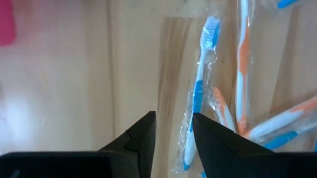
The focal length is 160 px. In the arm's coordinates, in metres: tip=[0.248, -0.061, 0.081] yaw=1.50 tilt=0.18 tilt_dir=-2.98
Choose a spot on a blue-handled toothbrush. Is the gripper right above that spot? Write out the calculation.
Blue-handled toothbrush: pixel (199, 86)
Going straight down, the gripper lands at: (172, 95)
Gap right in the image: about 0.030 m
Gap up in the image: about 0.011 m
Image right, in the arm's axes = (cos(yaw), sin(yaw)) = (cos(1.50), sin(1.50)) = (0.071, 0.997)
Image up, in the arm's axes = (-sin(yaw), cos(yaw)) = (-0.997, 0.071)
Move = gap right * image right + gap up * image up = 0.030 * (0.071, 0.997) + 0.011 * (-0.997, 0.071) = (-0.009, 0.031) m
Goal = tip + move = (0.248, -0.061) + (-0.009, 0.031) = (0.239, -0.030) m
Length of the move = sqrt((-0.009)^2 + 0.031^2) = 0.032 m
Lined up (within 0.02 m)? 0.032 >= 0.02, so no
